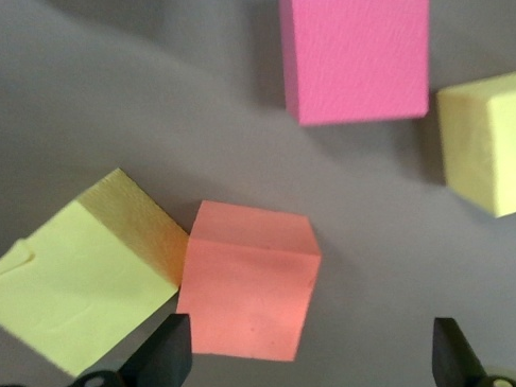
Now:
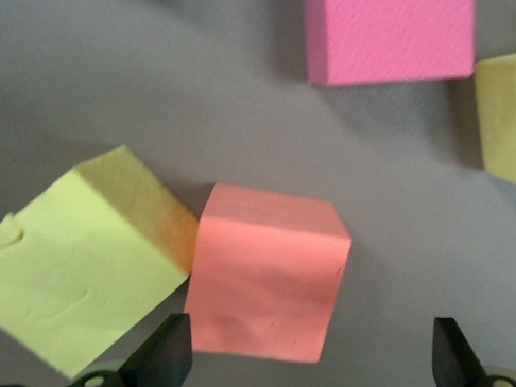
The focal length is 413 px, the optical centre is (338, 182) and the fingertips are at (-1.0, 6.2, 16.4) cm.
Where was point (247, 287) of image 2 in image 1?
[230, 297]
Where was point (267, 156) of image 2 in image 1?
[248, 176]
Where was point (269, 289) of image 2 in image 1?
[249, 299]
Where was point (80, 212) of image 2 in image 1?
[82, 236]
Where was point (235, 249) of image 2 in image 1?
[219, 265]
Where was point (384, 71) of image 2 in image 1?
[349, 112]
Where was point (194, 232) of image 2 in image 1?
[184, 248]
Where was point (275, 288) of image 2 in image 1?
[255, 298]
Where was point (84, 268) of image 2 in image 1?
[87, 284]
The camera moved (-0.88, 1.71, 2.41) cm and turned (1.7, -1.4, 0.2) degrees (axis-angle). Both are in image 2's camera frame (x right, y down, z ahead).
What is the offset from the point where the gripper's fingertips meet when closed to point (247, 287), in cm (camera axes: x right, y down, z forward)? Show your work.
Same point in image 1: (230, 297)
Lens distortion: small
Without the rotation = (230, 297) rotated by (-1.7, 1.4, -0.2) degrees = (240, 310)
Disparity in y = 310 - 287 = 23 px
Pixels from centre = 310 - 182 = 128 px
Depth = (focal length * move down - pixels from centre * move ahead) / disparity = (413 * 1.71 - 128 * 2.41) / 23 = (706.23 - 308.48) / 23 = 397.75 / 23 = 17.3 cm
Right of the camera = (x - centre x) * depth / focal length = (247 - 338) * 17.3 / 413 = -3.8 cm
Down from the camera = (y - centre y) * depth / focal length = (287 - 182) * 17.3 / 413 = 4.4 cm
Offset = (right, down, depth) - fingertips = (-3.8, 4.4, 17.3) - (-1.0, 6.2, 16.4) = (-2.8, -1.8, 0.9) cm
If I closed now, would that point be between the fingertips? maybe
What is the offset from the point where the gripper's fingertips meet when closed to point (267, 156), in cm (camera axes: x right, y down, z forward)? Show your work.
Same point in image 1: (248, 176)
Lens distortion: small
Without the rotation = (248, 176) rotated by (-1.7, 1.4, -0.2) degrees = (259, 189)
Disparity in y = 189 - 156 = 33 px
Pixels from centre = 189 - 182 = 7 px
Depth = (focal length * move down - pixels from centre * move ahead) / disparity = (413 * 1.71 - 7 * 2.41) / 33 = (706.23 - 16.87) / 33 = 689.36 / 33 = 20.9 cm
Right of the camera = (x - centre x) * depth / focal length = (267 - 338) * 20.9 / 413 = -3.6 cm
Down from the camera = (y - centre y) * depth / focal length = (156 - 182) * 20.9 / 413 = -1.3 cm
Offset = (right, down, depth) - fingertips = (-3.6, -1.3, 20.9) - (-1.0, 6.2, 16.4) = (-2.6, -7.5, 4.5) cm
If I closed now, would that point be between the fingertips? no
